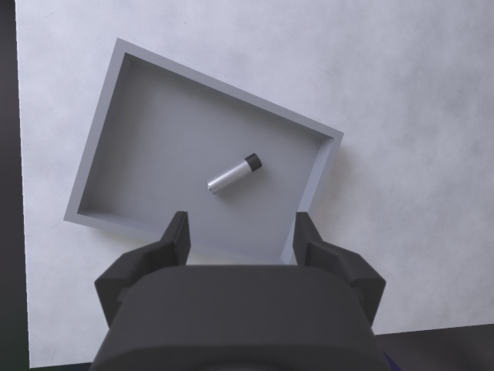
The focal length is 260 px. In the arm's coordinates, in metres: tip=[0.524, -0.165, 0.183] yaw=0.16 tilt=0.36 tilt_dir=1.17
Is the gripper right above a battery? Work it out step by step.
Battery: at (234, 174)
Spot straight below the gripper: (222, 197)
Offset right in the image ≈ 0.009 m
Offset up in the image ≈ 0.023 m
Image right, in the arm's axes = (cos(yaw), sin(yaw)) = (cos(0.16), sin(0.16)) = (0.987, 0.159)
Image up, in the arm's axes = (-sin(yaw), cos(yaw)) = (-0.159, 0.987)
Move = offset right * image right + offset up * image up = 0.009 * (0.987, 0.159) + 0.023 * (-0.159, 0.987) = (0.005, 0.024) m
Goal = tip + move = (0.524, -0.165) + (0.005, 0.024) = (0.529, -0.141) m
Length of the move = sqrt(0.005^2 + 0.024^2) = 0.025 m
Lined up (within 0.02 m)? 0.025 >= 0.02, so no
